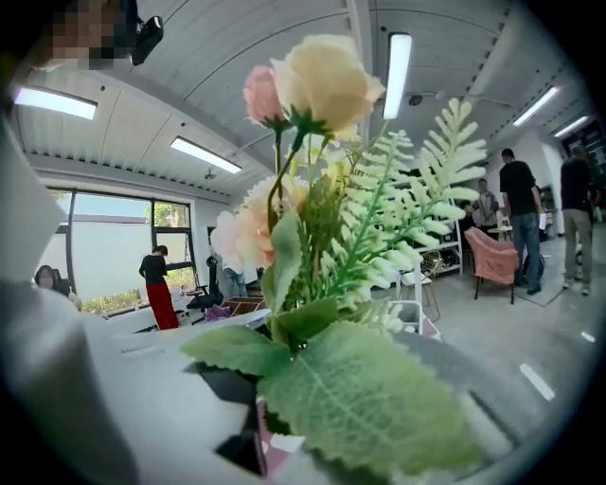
Find the distance between the spot at pixel (x=216, y=193) and the camera.
3.53 m
If I'm looking through this camera, how far away is the spot at pixel (x=209, y=314)?
0.44 m
Estimate depth: the spot at pixel (x=187, y=123).
1.16 m
closer one? the spot at pixel (x=284, y=141) / the spot at pixel (x=234, y=286)
the spot at pixel (x=284, y=141)
